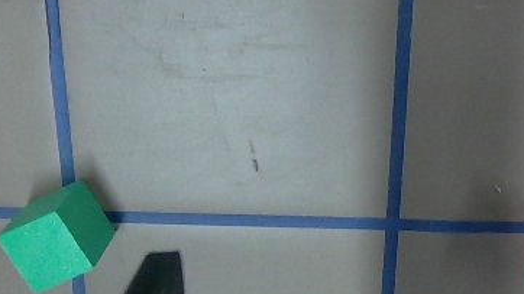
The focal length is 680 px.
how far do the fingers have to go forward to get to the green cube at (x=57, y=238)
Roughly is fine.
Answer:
~27 cm
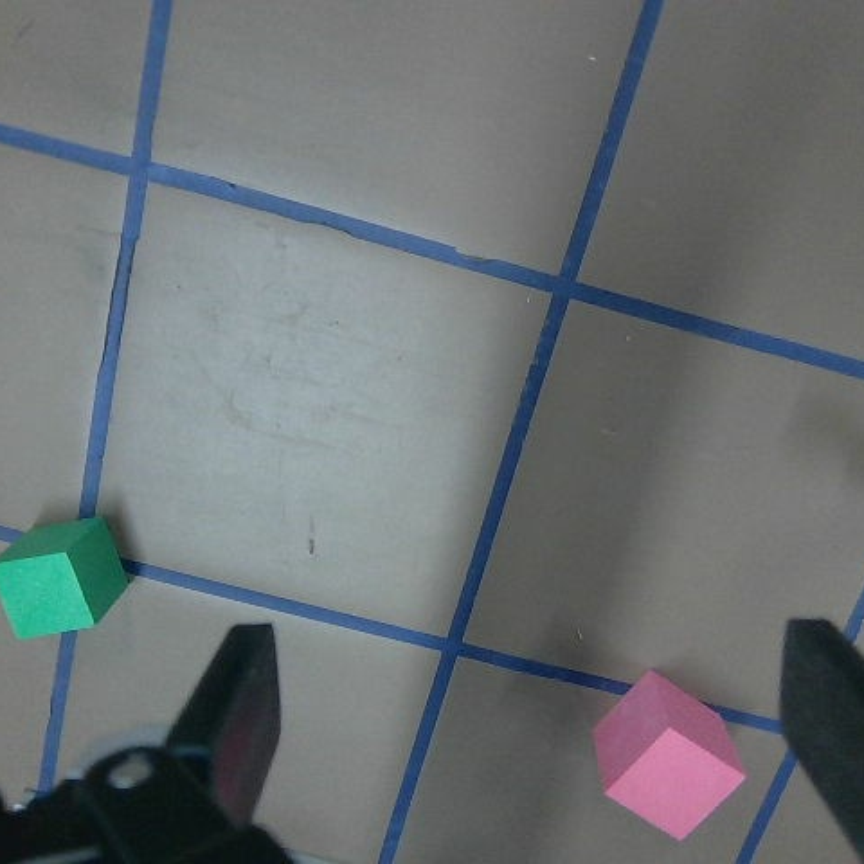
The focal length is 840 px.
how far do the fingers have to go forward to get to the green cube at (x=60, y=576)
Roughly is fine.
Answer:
~29 cm
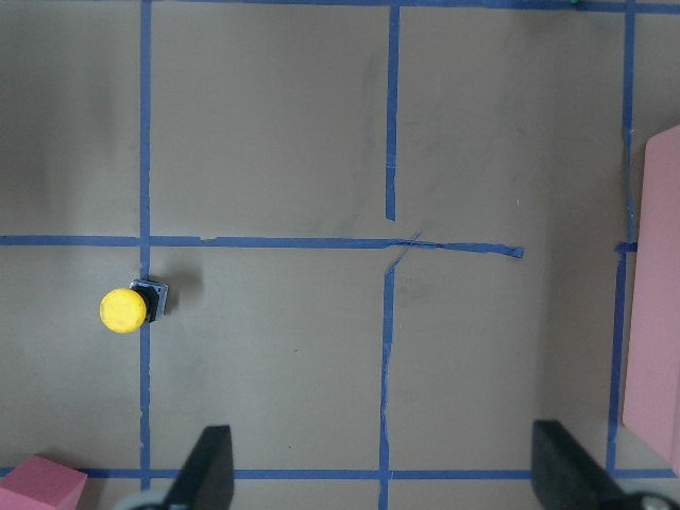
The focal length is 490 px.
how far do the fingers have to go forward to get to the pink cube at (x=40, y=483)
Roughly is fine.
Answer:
~28 cm
